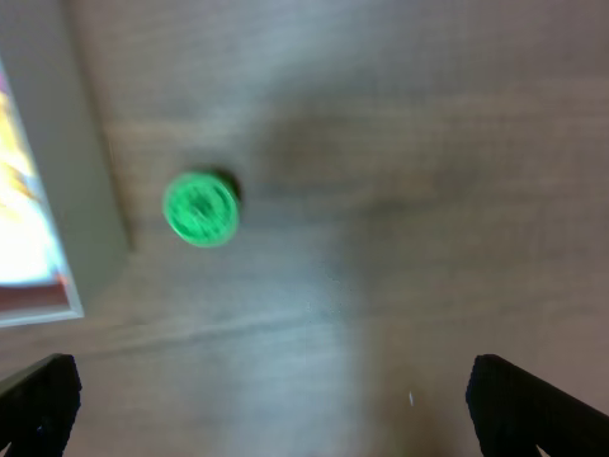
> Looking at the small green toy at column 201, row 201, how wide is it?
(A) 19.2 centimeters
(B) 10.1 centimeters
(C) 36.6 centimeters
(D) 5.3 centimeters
D
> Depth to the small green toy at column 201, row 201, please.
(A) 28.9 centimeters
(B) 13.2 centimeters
A
